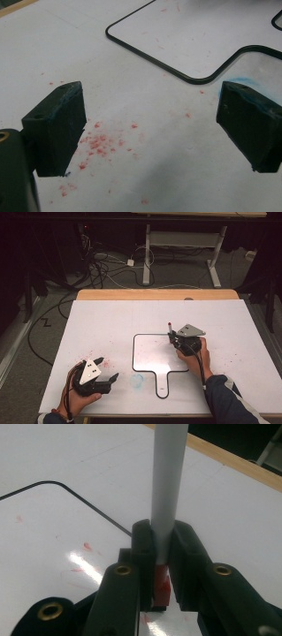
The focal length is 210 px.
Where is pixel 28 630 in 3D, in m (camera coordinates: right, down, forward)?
(-0.028, 0.025, 0.052)

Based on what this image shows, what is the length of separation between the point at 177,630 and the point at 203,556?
0.073m

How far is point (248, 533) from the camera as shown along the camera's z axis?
0.204 metres

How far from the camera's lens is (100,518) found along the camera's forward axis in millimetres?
181

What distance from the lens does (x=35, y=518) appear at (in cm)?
16.8

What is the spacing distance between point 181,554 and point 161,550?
0.055 feet

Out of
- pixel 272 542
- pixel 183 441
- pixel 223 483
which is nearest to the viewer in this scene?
pixel 183 441

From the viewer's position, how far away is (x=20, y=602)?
0.123 metres

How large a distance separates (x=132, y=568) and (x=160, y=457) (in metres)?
0.040

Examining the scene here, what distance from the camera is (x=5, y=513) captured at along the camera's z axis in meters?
0.167

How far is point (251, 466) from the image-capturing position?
1.158ft

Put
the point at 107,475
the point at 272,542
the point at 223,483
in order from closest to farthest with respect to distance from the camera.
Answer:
the point at 272,542 → the point at 107,475 → the point at 223,483

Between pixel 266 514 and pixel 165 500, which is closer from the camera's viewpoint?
pixel 165 500

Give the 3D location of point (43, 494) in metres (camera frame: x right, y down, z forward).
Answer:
(-0.088, -0.032, 0.189)

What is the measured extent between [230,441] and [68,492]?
157.2 centimetres

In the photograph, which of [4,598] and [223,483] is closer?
[4,598]

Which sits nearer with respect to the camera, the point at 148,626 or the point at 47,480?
the point at 148,626

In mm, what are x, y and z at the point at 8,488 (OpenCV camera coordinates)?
(-121, -38, 191)

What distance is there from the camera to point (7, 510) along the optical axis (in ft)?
0.555

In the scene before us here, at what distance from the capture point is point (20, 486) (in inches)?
7.70

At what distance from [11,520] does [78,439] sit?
0.156m

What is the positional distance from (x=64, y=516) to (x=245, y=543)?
0.164 meters

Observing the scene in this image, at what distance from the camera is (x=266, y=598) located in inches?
6.18
